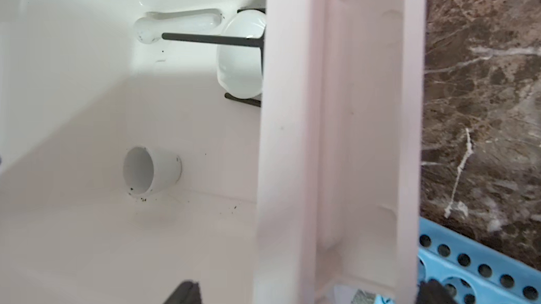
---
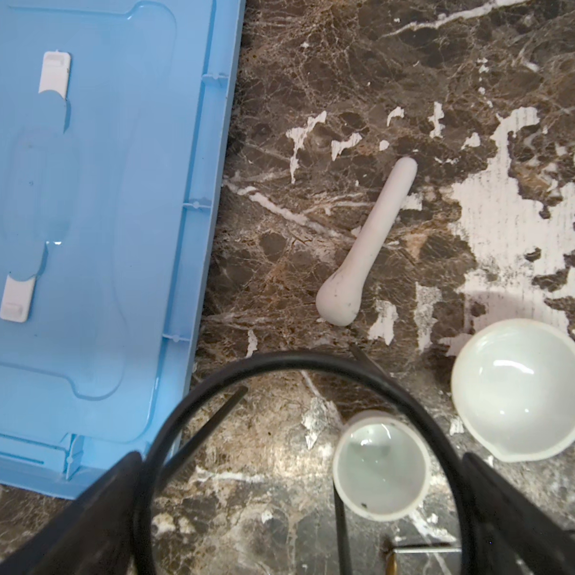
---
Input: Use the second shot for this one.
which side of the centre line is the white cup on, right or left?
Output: Right.
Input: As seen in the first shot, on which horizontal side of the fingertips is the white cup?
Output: Left.
